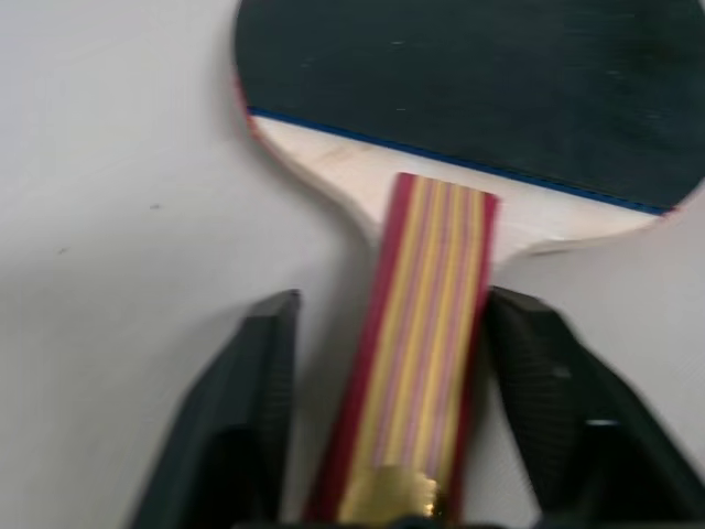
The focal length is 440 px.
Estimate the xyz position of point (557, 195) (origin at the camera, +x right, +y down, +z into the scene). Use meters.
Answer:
(0.055, -0.019, 0.112)

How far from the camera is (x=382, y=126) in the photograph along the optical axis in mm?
118

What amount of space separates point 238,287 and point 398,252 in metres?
0.048

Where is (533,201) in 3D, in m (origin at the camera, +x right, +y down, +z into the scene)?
(0.048, -0.017, 0.111)

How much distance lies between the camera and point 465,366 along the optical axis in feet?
0.285

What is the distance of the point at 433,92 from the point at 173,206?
8.4cm

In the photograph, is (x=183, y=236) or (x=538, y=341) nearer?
(x=538, y=341)

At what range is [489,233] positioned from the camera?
0.335ft

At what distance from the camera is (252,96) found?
0.121 m

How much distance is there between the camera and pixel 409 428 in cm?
8.0

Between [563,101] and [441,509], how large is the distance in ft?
0.361

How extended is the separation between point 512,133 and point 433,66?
0.100 ft

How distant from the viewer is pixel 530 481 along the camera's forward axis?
75 millimetres

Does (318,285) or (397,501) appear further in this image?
(318,285)

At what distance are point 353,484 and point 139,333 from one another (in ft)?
0.235

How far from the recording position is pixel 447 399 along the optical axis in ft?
0.273

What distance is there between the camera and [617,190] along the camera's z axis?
0.369 ft

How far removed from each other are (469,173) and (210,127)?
0.086 m

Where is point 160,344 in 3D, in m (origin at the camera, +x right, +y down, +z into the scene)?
(-0.049, 0.020, 0.114)

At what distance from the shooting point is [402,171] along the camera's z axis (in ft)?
0.369

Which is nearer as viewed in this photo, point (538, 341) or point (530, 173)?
point (538, 341)
